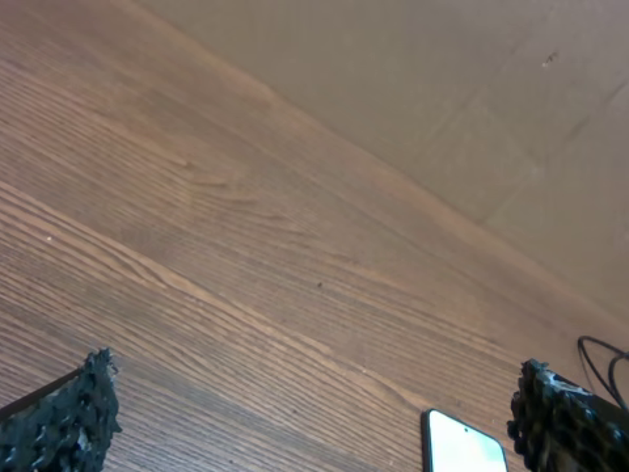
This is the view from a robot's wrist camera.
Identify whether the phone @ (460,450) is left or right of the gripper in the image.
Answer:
Right.
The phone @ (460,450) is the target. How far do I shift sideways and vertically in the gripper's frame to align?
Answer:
4.1 inches right and 8.1 inches down.
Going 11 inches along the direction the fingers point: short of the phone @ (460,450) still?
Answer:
No.
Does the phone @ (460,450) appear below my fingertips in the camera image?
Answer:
Yes.
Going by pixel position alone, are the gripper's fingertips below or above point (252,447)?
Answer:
Above.
